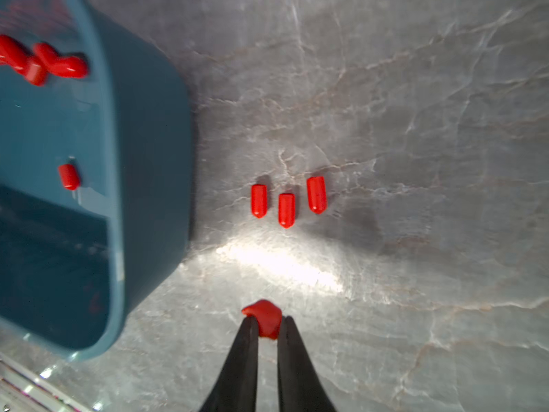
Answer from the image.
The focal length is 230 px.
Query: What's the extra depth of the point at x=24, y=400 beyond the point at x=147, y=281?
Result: 17.3 cm
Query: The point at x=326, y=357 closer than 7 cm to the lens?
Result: no
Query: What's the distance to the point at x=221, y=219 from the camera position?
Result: 14.8 cm
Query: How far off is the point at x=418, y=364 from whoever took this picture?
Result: 13.5 cm
